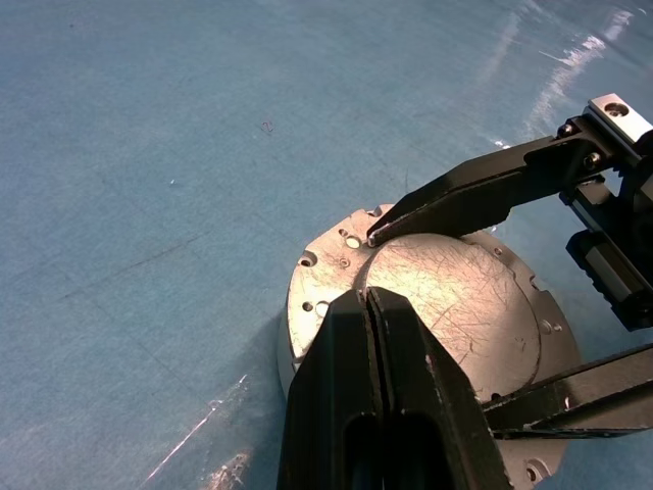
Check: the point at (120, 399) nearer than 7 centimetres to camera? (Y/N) N.
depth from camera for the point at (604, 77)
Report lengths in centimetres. 38.7 centimetres.
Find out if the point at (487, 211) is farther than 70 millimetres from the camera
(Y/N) Y.
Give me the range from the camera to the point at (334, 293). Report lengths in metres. 0.121 metres.
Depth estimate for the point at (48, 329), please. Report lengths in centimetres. 12.8 centimetres.
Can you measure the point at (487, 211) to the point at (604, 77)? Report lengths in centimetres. 37.2 centimetres.
